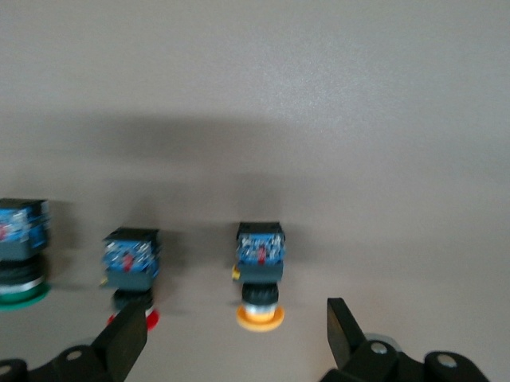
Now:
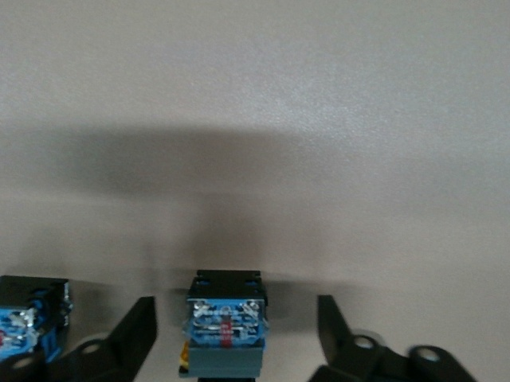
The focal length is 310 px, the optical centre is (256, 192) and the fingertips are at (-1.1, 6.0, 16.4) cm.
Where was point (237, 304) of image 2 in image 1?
[267, 238]
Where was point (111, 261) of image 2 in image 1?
[186, 217]
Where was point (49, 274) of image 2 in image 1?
[147, 226]
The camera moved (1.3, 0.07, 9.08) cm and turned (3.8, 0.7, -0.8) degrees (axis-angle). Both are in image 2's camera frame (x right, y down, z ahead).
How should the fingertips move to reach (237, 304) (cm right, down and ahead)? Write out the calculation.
Match in image 1: (267, 238)
Lens distortion: small
With the camera's turn undone = (267, 238) rotated by (-3.8, -0.7, 0.8) degrees = (263, 259)
Shift in y = 259 − 304 = -45 px
Pixels from centre = 259 − 192 = 67 px
Depth = (focal length × move down − pixels from centre × move ahead) ÷ shift = (310 × 0.07 − 67 × 9.08) ÷ (-45) = (21.7 − 608.36) ÷ (-45) = -586.66 ÷ (-45) = 13.0 cm
Right of the camera = (x − centre x) × depth ÷ focal length = (237 − 256) × 13.0 ÷ 310 = -0.8 cm
Down from the camera = (y − centre y) × depth ÷ focal length = (304 − 192) × 13.0 ÷ 310 = 4.7 cm
From the fingertips = (right, down, depth) − fingertips = (-0.8, 4.7, 13.0) − (-1.1, 6.0, 16.4) = (0.3, -1.3, -3.4) cm
Between the fingers? maybe
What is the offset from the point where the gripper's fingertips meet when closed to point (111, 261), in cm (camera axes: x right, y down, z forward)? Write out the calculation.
Match in image 1: (186, 217)
Lens distortion: small
With the camera's turn undone = (186, 217) rotated by (-3.8, -0.7, 0.8) degrees = (181, 237)
Shift in x = 181 − 111 = 70 px
Pixels from centre = 181 − 256 = -75 px
Depth = (focal length × move right − pixels from centre × move ahead) ÷ shift = (310 × 1.3 − (-75) × 9.08) ÷ 70 = (403 − (-681)) ÷ 70 = 1084 ÷ 70 = 15.5 cm
Right of the camera = (x − centre x) × depth ÷ focal length = (111 − 256) × 15.5 ÷ 310 = -7.2 cm
Down from the camera = (y − centre y) × depth ÷ focal length = (261 − 192) × 15.5 ÷ 310 = 3.5 cm
From the fingertips = (right, down, depth) − fingertips = (-7.2, 3.5, 15.5) − (-1.1, 6.0, 16.4) = (-6.1, -2.5, -0.9) cm
Between the fingers? no
